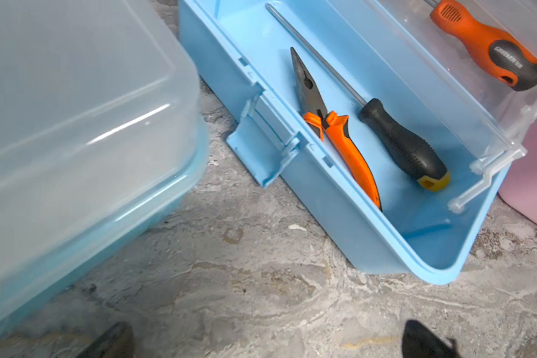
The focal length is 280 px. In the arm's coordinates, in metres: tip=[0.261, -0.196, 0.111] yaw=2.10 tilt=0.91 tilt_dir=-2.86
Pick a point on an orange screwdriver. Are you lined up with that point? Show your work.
Orange screwdriver: pixel (499, 54)
Going straight down, the gripper lands at: (220, 290)
Gap right in the image ~ 0.187 m
Gap up in the image ~ 0.153 m
Image right, in the arm's axes = (cos(yaw), sin(yaw)) = (cos(2.10), sin(2.10)) = (-0.505, 0.863)
Image up, in the arm's axes = (-sin(yaw), cos(yaw)) = (-0.863, -0.505)
Move = gap right * image right + gap up * image up = 0.187 * (-0.505, 0.863) + 0.153 * (-0.863, -0.505) = (-0.226, 0.084) m
New position = tip + move = (0.261, -0.196) + (-0.226, 0.084) = (0.035, -0.112) m
Distance to move = sqrt((-0.226)**2 + 0.084**2) = 0.241 m
Lined up (within 0.02 m)? 0.241 >= 0.02, so no
